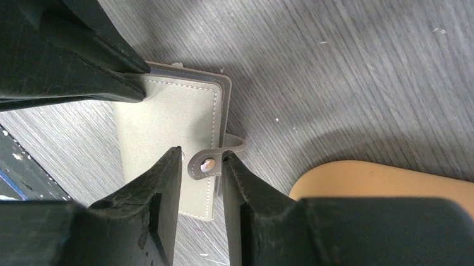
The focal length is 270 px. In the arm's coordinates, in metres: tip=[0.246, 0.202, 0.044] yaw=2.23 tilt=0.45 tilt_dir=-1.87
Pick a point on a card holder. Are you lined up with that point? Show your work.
Card holder: pixel (179, 117)
Where the gripper would land: (206, 136)
Error right in the image ≈ -0.017 m
Error up in the image ≈ 0.009 m
Image right, in the arm's axes = (cos(yaw), sin(yaw)) = (cos(2.23), sin(2.23)) = (-0.612, 0.790)
Image up, in the arm's axes = (-sin(yaw), cos(yaw)) = (-0.790, -0.612)
Move = error right * image right + error up * image up = -0.017 * (-0.612, 0.790) + 0.009 * (-0.790, -0.612) = (0.003, -0.019) m
New position = tip + move = (0.246, 0.202) + (0.003, -0.019) = (0.249, 0.183) m
Distance to move = sqrt(0.003^2 + (-0.019)^2) = 0.019 m
Lined up (within 0.02 m)? 0.019 < 0.02, so yes
